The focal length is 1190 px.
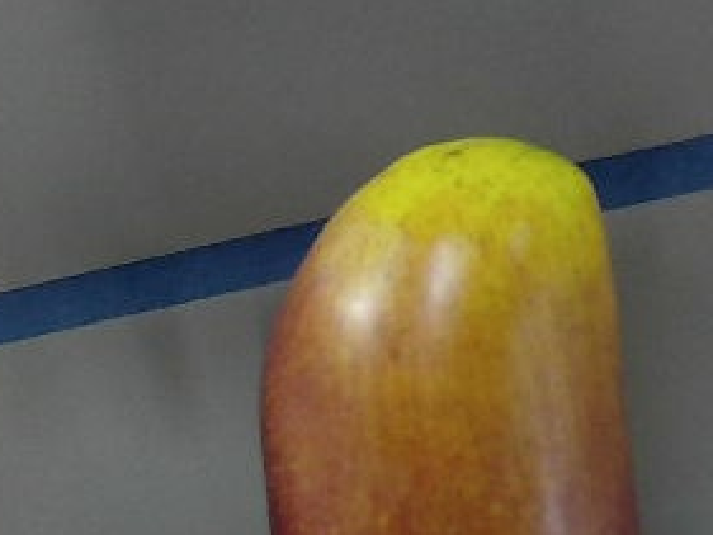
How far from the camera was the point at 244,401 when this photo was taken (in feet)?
0.738

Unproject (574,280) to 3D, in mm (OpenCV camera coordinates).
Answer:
(33, 2, 181)

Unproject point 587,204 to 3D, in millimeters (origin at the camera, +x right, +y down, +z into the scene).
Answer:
(37, -10, 189)

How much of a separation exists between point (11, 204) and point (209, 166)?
0.122ft

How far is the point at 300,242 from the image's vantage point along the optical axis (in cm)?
22.1

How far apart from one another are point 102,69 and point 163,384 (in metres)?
0.059

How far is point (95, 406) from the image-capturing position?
225mm

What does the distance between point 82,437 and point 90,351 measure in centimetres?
1.7

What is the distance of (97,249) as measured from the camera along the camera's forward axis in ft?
0.725

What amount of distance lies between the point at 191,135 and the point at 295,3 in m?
0.030

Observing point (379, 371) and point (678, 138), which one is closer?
point (379, 371)

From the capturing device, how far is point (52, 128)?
8.61 inches

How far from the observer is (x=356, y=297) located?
18.0 cm

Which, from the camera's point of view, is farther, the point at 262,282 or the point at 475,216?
the point at 262,282

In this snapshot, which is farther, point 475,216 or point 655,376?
point 655,376

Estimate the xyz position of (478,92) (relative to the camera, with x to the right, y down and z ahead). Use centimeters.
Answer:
(2.2, -3.2, 21.5)

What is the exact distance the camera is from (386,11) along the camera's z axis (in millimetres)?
214

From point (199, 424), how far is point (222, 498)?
0.015 m

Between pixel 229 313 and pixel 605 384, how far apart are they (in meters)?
0.074

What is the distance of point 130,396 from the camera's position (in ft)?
0.737

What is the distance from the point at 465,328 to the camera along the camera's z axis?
6.95 inches
